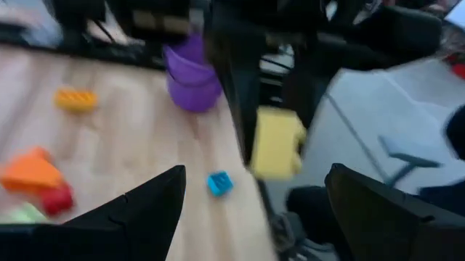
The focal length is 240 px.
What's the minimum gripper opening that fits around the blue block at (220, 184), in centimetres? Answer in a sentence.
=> To grasp the blue block at (220, 184), the gripper must open about 3.6 centimetres.
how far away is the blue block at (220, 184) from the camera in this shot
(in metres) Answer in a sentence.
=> The distance from the camera to the blue block at (220, 184) is 0.388 metres.
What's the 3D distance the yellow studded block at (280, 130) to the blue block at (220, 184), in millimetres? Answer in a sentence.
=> A string stretched from the yellow studded block at (280, 130) to the blue block at (220, 184) would measure 279 millimetres.
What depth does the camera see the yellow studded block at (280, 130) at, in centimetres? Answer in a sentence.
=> In this image, the depth of the yellow studded block at (280, 130) is roughly 12.7 centimetres.
